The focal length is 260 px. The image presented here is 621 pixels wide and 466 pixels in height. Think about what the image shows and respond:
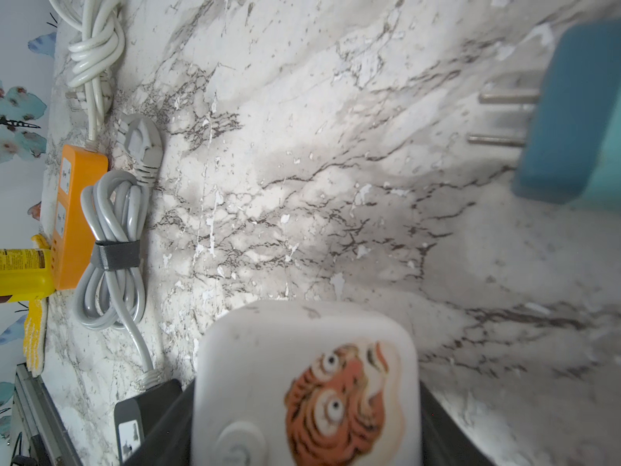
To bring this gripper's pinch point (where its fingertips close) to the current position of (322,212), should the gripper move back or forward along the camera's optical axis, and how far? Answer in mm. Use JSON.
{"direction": "forward", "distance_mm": 44}

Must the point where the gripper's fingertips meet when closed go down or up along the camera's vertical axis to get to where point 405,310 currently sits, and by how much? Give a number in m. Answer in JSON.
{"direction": "up", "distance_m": 0.019}

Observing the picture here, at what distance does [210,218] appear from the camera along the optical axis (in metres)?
0.191

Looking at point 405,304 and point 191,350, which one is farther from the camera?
point 191,350

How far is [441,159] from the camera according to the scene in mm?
109

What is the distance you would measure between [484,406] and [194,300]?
18.4 centimetres

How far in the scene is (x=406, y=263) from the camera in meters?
0.115

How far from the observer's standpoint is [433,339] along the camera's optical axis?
0.357 feet

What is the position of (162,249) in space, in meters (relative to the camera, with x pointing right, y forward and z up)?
(-0.134, 0.228, -0.014)

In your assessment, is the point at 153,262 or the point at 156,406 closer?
the point at 156,406

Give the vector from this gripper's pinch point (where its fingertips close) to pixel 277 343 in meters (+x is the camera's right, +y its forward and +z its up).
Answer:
(-0.004, -0.037, 0.027)

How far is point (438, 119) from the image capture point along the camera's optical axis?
0.363ft

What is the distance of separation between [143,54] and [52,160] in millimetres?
344

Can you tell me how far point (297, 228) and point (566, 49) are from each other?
0.115 m

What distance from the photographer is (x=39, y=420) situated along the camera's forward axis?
1.389 ft

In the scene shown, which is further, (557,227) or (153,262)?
(153,262)

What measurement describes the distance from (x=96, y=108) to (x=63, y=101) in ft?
0.760

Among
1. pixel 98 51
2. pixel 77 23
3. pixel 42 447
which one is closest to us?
pixel 98 51

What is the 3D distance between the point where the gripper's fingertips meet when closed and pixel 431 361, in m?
0.055

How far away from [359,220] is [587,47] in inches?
3.32

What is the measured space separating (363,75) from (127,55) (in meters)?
0.301

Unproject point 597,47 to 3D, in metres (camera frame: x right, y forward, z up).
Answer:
(0.072, 0.068, 0.044)

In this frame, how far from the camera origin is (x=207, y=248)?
191 millimetres

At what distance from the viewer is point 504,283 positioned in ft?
0.319

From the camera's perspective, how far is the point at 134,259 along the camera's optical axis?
0.226 m

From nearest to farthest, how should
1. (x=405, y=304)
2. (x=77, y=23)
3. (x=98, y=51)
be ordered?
(x=405, y=304) → (x=98, y=51) → (x=77, y=23)

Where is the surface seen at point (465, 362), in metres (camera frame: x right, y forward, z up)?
(0.059, 0.103, -0.046)
